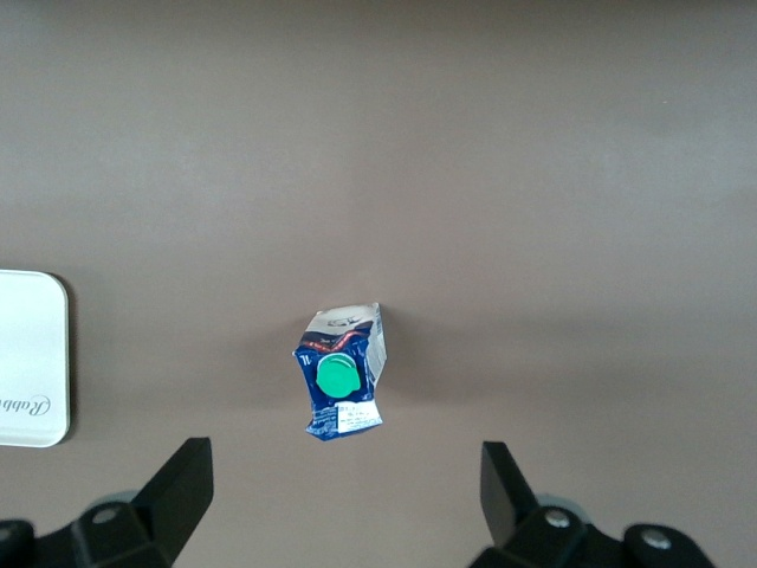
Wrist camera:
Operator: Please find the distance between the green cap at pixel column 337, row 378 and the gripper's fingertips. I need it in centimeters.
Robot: approximately 19.1 centimetres
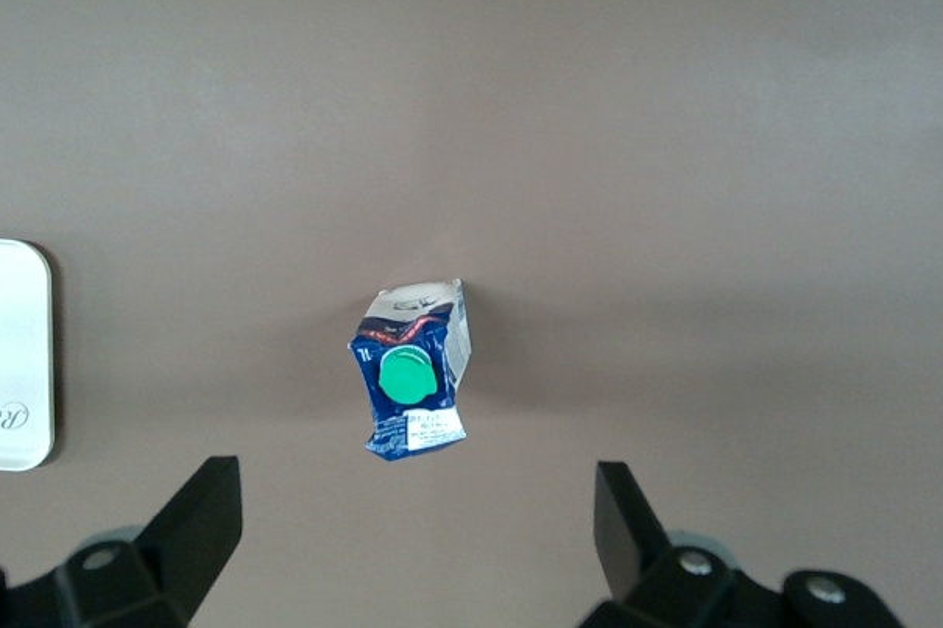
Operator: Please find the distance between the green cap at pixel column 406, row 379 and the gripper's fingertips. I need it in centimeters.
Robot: approximately 19.1 centimetres
